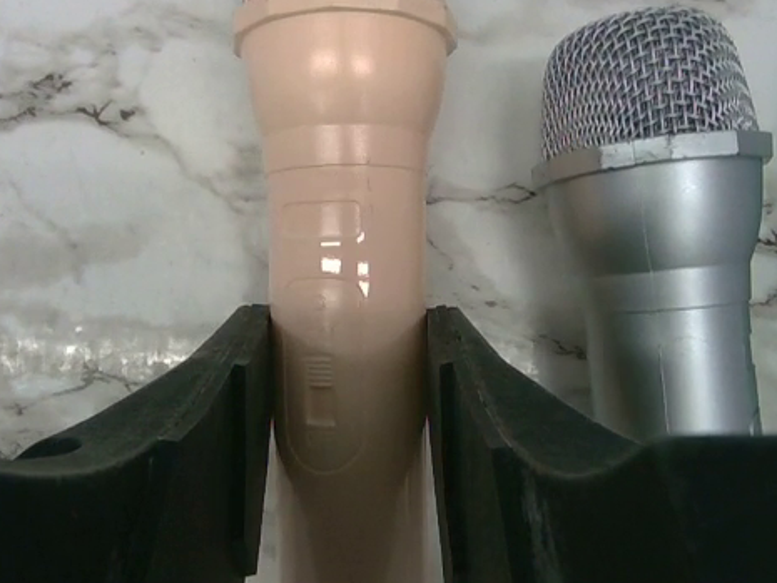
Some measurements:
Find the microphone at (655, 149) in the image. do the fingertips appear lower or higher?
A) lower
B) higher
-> A
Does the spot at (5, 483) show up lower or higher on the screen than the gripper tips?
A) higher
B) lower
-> B
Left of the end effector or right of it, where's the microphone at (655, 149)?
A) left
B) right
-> B
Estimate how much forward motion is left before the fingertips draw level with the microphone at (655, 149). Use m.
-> 0.015 m
